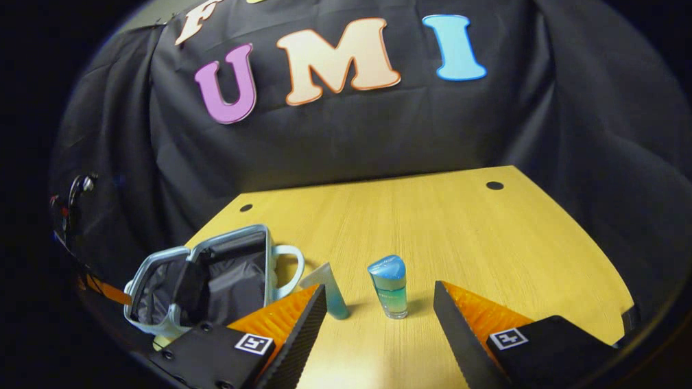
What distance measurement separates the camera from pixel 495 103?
558 mm

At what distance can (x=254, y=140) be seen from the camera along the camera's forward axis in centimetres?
74.2

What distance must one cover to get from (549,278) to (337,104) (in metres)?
0.75

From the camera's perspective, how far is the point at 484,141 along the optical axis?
631mm

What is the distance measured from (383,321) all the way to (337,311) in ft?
0.25

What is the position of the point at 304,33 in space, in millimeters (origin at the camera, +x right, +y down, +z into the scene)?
(-169, -605, 542)

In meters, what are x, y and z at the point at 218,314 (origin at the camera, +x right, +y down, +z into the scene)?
(-0.272, 0.270, 0.326)

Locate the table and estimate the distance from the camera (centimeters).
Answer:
(487, 241), 38.7 centimeters

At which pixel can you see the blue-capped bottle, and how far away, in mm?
[389,286], 235 mm

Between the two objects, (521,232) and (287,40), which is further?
(287,40)

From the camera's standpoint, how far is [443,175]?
69.5 cm

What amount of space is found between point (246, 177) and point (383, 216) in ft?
1.94

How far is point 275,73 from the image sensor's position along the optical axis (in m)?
0.61

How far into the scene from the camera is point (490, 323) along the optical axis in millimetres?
76

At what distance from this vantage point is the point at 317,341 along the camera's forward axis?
280 mm

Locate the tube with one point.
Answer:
(332, 292)

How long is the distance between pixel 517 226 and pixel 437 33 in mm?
705

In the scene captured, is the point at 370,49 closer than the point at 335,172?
Yes

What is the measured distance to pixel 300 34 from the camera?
1.782 ft

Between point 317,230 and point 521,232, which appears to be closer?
point 521,232
